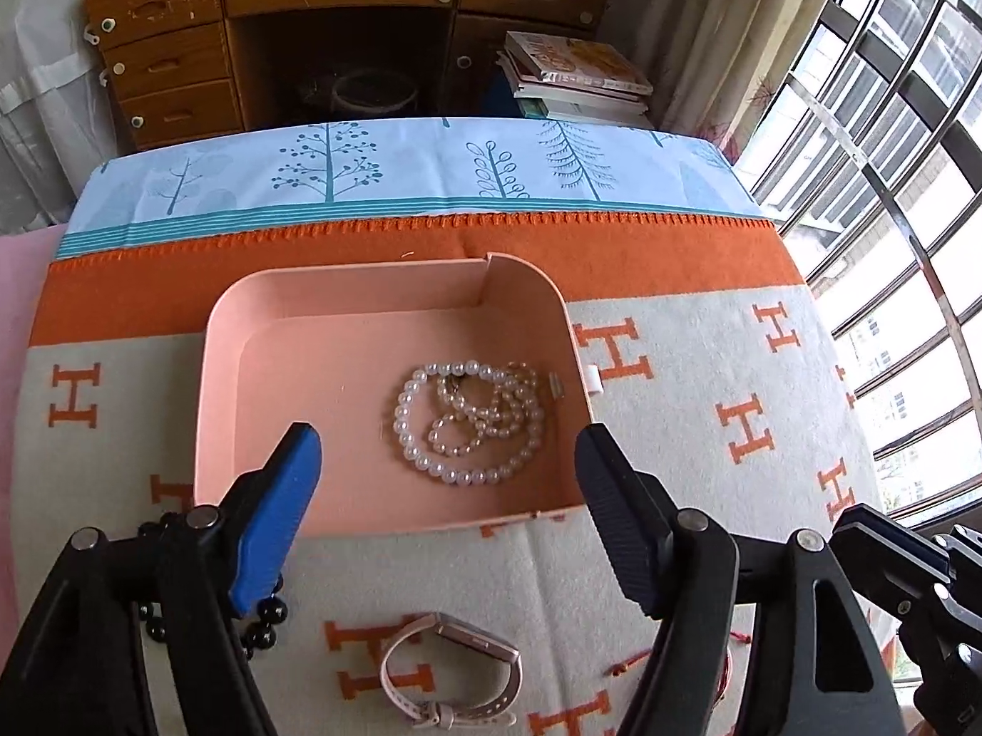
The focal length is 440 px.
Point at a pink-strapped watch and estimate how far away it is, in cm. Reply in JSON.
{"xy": [478, 641], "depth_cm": 15.4}
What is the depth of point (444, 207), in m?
0.306
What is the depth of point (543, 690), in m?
0.159
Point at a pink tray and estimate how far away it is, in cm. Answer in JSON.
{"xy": [320, 345], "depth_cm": 24.0}
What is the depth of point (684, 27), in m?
0.577
